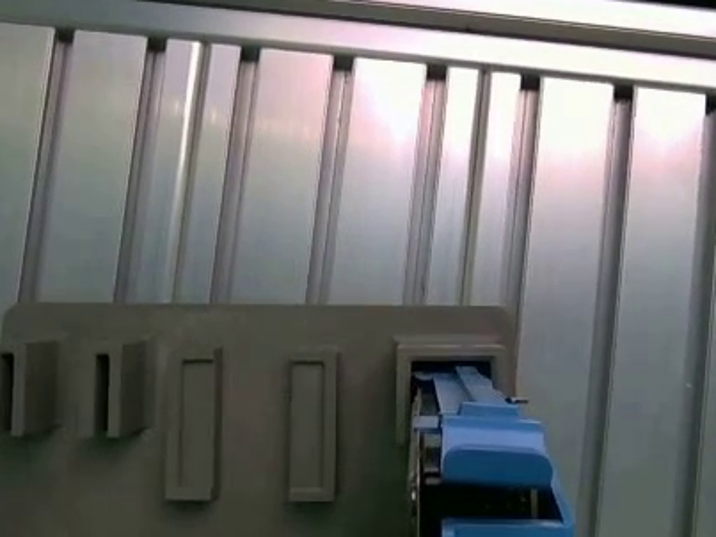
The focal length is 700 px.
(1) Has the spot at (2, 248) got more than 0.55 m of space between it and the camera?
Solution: no
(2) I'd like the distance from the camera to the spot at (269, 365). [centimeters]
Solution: 28.4 cm
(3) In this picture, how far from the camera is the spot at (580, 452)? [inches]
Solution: 11.1 in
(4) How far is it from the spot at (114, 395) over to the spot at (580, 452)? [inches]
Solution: 7.2 in
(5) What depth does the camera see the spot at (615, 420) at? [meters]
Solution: 0.281 m
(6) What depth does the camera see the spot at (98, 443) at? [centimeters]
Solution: 28.9 cm
